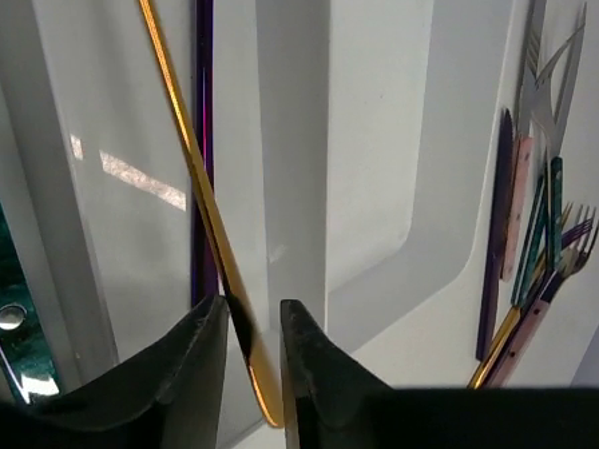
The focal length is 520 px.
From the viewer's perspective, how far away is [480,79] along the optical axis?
0.23 metres

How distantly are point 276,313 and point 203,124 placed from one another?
8.7 cm

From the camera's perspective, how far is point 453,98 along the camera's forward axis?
240 mm

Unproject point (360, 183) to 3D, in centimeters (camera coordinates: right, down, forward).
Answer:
(2.7, -1.8, 23.4)

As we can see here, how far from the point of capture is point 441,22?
0.762 ft

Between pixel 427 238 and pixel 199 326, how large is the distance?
17.9 centimetres

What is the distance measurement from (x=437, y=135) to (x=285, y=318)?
15.4 cm

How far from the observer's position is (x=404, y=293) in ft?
0.80

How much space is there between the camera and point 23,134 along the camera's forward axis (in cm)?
12.0

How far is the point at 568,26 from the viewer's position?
34.8 centimetres

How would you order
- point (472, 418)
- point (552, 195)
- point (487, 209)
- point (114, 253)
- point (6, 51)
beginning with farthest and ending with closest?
point (552, 195) > point (487, 209) > point (114, 253) > point (6, 51) > point (472, 418)

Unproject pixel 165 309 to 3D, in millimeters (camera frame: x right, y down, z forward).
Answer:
(-46, 29, 174)

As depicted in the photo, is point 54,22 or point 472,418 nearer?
point 472,418

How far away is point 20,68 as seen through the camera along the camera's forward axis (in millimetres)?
113

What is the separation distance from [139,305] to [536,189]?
1.100ft

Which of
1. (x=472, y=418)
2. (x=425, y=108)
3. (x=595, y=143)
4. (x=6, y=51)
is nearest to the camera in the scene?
(x=472, y=418)

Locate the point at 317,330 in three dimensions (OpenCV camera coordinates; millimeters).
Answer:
(4, 23, 113)

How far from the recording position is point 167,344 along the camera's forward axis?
4.06 inches

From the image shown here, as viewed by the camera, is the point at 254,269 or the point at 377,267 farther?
the point at 377,267

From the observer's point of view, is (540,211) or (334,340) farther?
(540,211)

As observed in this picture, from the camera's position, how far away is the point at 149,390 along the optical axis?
0.258 ft

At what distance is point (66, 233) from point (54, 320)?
0.03 meters

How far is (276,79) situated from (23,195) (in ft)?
0.29
